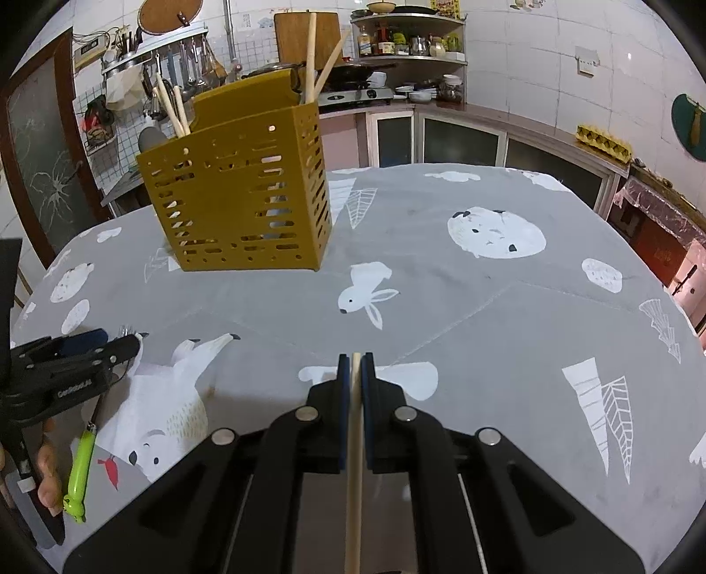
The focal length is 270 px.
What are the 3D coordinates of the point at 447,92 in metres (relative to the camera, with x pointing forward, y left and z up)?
(1.362, -0.615, 1.299)

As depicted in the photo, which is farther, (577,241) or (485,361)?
(577,241)

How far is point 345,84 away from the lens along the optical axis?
43.93 inches

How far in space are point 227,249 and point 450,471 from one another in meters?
0.230

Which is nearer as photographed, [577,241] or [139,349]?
[139,349]

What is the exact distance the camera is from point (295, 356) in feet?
0.535

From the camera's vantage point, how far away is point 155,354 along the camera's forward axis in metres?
0.167

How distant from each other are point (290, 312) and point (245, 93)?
0.665ft

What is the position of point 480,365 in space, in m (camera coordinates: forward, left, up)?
(0.147, -0.076, -0.046)

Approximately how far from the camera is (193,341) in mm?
174

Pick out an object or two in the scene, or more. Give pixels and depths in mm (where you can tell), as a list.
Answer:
- yellow slotted utensil holder (238, 199): 186 mm
- wooden chopstick (354, 464): 98 mm
- green handle (80, 473)

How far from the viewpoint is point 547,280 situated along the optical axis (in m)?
0.191

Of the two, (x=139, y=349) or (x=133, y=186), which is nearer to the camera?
(x=139, y=349)

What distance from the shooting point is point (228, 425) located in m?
0.130

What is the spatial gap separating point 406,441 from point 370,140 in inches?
54.08

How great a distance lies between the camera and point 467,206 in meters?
0.280

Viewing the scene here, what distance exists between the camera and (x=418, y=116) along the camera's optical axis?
3.970 feet

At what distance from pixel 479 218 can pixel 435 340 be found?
168mm
